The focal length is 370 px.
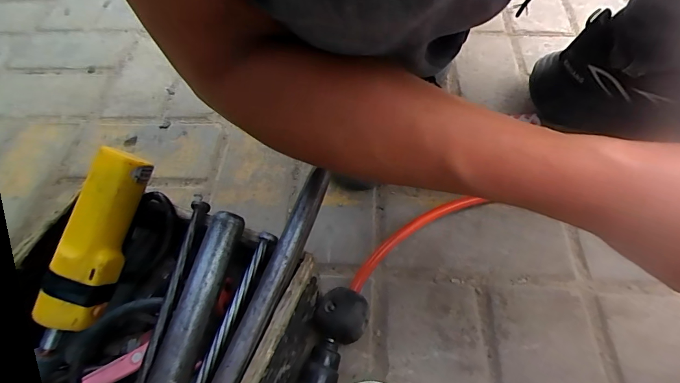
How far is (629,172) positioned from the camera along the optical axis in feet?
0.530

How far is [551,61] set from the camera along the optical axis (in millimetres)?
467

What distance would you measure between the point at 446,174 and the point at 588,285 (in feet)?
0.897

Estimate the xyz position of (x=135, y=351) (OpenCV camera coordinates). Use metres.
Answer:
(-0.163, 0.128, 0.298)

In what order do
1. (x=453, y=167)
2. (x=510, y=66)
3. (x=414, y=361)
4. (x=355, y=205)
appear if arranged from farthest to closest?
(x=510, y=66), (x=355, y=205), (x=414, y=361), (x=453, y=167)

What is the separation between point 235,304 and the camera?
26.3 cm

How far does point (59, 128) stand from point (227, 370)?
490 millimetres

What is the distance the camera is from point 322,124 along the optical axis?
0.754 feet

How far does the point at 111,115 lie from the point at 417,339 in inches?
18.88

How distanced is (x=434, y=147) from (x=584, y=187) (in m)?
0.068

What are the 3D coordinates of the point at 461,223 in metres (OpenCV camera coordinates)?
(0.131, 0.035, 0.403)

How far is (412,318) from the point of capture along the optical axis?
1.153 feet

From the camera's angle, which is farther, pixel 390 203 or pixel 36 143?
pixel 36 143

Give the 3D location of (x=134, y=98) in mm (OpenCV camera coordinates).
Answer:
(-288, -131, 524)

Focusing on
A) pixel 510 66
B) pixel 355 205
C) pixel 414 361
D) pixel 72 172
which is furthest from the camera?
pixel 510 66

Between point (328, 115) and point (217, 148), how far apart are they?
0.289 m

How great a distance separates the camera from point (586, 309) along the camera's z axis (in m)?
0.348

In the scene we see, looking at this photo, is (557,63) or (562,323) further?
(557,63)

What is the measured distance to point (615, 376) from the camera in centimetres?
31.8

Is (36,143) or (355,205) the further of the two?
(36,143)

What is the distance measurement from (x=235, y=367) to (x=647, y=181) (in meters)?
0.246

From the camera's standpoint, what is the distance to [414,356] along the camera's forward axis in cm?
33.2

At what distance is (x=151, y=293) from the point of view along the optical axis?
33.1 centimetres
